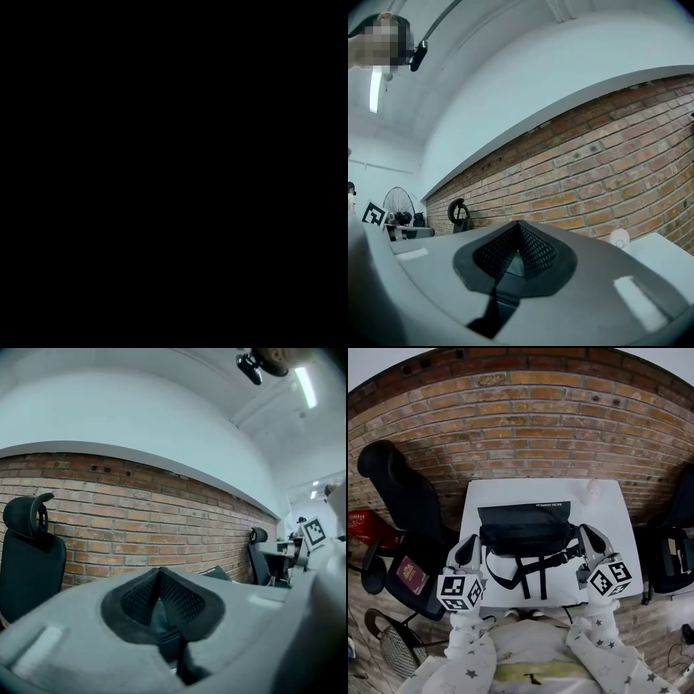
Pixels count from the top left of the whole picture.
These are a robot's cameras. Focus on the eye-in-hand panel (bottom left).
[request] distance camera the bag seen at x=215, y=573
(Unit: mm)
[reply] Approx. 295 millimetres
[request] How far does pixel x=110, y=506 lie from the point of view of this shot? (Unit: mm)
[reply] Approx. 438 millimetres
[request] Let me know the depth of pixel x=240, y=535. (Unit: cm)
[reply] Approx. 92.6 centimetres
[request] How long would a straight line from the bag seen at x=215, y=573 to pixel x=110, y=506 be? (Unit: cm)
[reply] Approx. 52.0 centimetres
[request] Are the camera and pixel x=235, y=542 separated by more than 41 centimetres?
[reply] Yes
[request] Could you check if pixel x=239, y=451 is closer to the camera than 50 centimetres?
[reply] No
